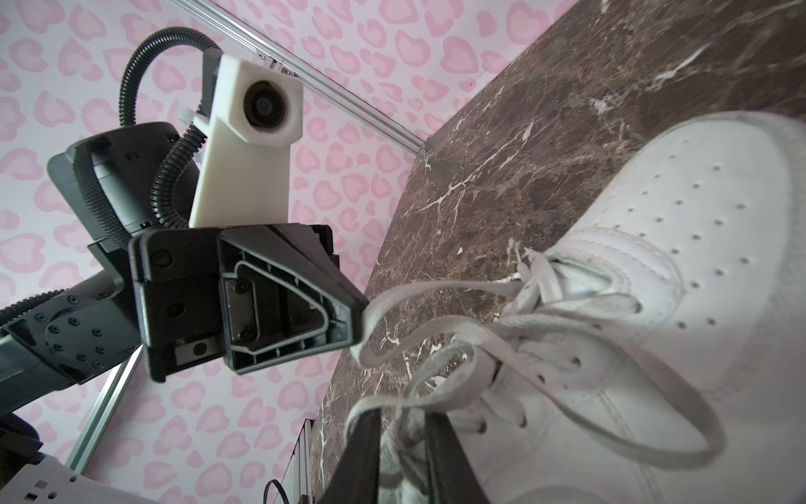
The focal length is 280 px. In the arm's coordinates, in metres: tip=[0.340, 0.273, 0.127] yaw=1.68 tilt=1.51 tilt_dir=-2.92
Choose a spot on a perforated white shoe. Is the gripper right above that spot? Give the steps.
Perforated white shoe: at (625, 392)
Going straight down, the gripper lands at: (413, 419)
Offset right in the picture: about 0.044 m
Offset up in the picture: about 0.001 m
Picture right, in the arm's axes = (cos(yaw), sin(yaw)) = (cos(1.68), sin(1.68)) = (-0.109, 0.994)
Picture up, in the arm's axes = (-sin(yaw), cos(yaw)) = (-0.994, -0.109)
Move = offset right * picture right + offset up * picture up = 0.044 * (-0.109, 0.994) + 0.001 * (-0.994, -0.109) = (-0.006, 0.044) m
Target = tip + move = (0.340, 0.273) + (-0.006, 0.044) = (0.334, 0.317) m
Distance to move = sqrt((-0.006)^2 + 0.044^2) = 0.044 m
Lined up (within 0.02 m)? 0.044 >= 0.02, so no
